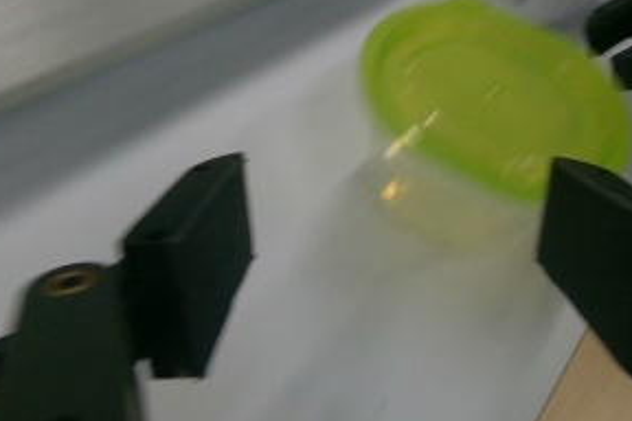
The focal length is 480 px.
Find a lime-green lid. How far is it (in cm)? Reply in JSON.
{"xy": [488, 58], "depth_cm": 20.4}
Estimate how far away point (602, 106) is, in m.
0.192
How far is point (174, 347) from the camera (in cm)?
7.8
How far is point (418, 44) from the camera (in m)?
0.199
